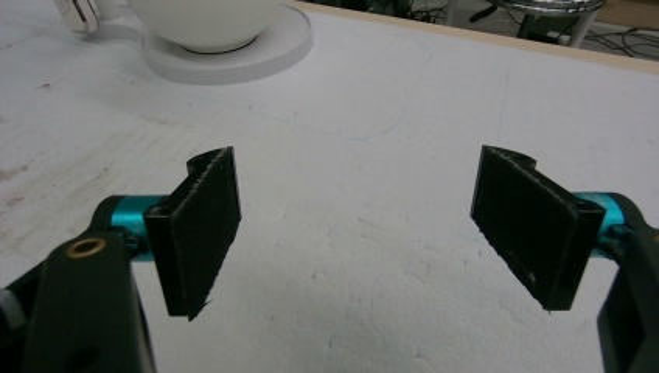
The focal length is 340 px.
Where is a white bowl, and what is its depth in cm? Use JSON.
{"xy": [212, 27], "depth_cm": 26.7}
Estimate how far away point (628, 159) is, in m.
0.22
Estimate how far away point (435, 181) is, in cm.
21.0
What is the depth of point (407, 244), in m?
0.18
